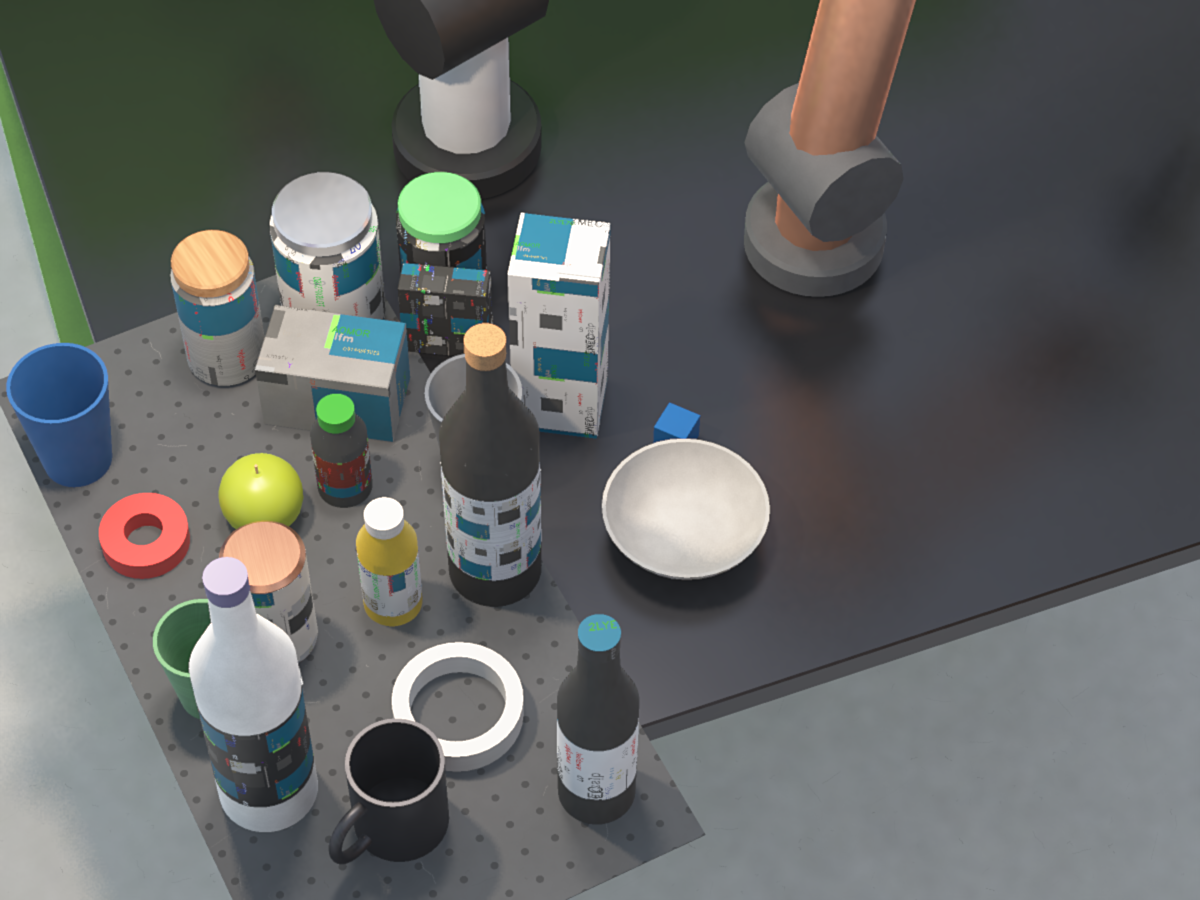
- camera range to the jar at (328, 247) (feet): 7
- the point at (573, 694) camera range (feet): 6
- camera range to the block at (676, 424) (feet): 7
